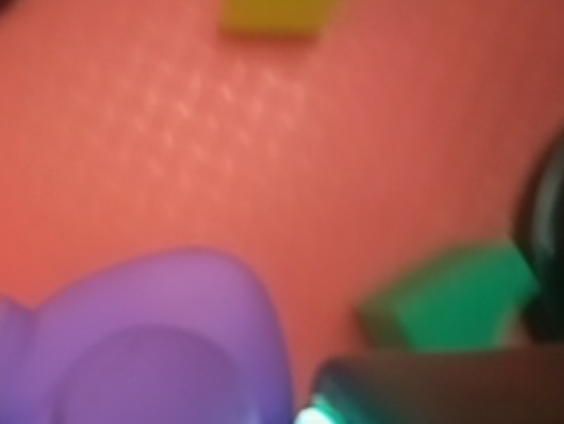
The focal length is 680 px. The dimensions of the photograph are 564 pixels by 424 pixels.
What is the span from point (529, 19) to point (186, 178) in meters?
0.098

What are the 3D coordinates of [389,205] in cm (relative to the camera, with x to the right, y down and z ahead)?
(2.6, -0.2, 17.5)

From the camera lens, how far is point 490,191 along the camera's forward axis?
17.9 cm

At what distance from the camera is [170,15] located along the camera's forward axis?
172 millimetres

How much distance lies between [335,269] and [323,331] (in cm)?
1.5

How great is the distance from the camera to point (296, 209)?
0.562 feet

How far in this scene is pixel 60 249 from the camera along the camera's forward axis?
0.530 ft

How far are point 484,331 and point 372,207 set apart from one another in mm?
42

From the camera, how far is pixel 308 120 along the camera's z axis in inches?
6.86

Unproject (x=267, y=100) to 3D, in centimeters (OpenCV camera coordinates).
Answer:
(-0.3, -2.8, 17.3)

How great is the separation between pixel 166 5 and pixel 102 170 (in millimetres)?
46

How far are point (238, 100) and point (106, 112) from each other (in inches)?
1.31

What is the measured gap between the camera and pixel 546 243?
0.166 meters

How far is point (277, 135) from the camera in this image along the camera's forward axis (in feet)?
0.567

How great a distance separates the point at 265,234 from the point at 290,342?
0.027m

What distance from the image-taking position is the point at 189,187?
0.551 feet

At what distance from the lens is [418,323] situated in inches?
5.70

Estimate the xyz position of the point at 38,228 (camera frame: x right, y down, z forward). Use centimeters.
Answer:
(-5.9, 0.4, 16.1)
